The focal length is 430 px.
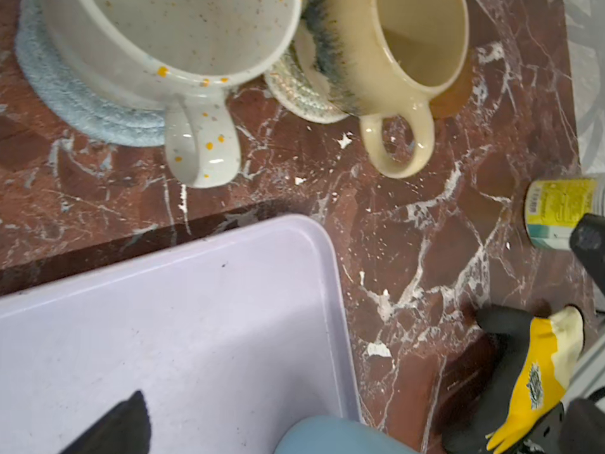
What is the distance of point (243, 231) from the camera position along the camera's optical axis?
268mm

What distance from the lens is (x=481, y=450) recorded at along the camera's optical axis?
379 millimetres

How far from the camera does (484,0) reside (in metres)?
0.410

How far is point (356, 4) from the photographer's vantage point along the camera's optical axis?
0.692 feet

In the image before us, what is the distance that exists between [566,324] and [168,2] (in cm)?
49.2

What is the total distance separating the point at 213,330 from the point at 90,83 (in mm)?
144

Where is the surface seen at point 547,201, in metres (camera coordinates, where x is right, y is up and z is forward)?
(0.271, 0.027, 0.440)

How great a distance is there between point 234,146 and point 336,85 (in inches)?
3.80

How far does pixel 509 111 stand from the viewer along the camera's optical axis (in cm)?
44.0

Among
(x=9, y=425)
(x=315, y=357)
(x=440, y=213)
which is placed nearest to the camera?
(x=9, y=425)

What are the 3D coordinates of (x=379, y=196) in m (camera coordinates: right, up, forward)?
(0.064, 0.024, 0.343)

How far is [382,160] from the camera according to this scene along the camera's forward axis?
0.283m

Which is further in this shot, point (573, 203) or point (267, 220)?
point (573, 203)

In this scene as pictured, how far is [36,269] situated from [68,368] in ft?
0.158

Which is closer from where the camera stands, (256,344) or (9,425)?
(9,425)

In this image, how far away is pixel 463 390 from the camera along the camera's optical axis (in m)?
0.409

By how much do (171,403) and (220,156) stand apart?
0.153 m

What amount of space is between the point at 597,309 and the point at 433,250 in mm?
428

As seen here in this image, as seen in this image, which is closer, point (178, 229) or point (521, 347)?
point (178, 229)

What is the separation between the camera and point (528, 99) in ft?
1.514

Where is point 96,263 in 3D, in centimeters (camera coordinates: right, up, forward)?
(-10.5, -1.6, 24.0)

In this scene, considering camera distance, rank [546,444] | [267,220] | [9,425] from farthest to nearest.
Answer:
[546,444] → [267,220] → [9,425]

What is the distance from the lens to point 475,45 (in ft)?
1.328
